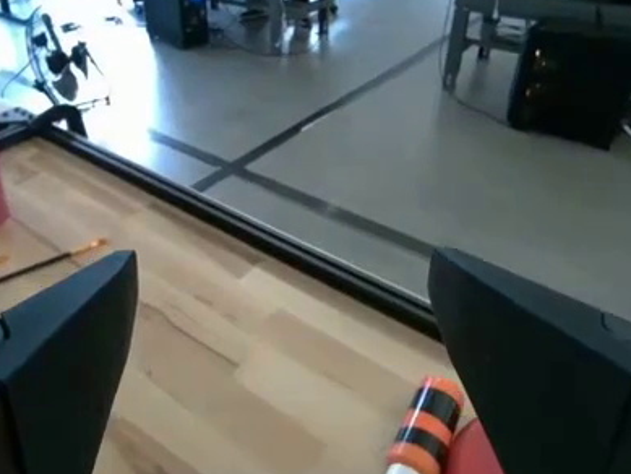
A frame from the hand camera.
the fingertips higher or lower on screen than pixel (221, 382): higher
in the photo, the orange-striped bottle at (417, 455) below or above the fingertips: below
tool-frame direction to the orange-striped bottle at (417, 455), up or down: down
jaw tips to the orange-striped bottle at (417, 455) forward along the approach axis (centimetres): 16.3
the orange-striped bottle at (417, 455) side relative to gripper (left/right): right
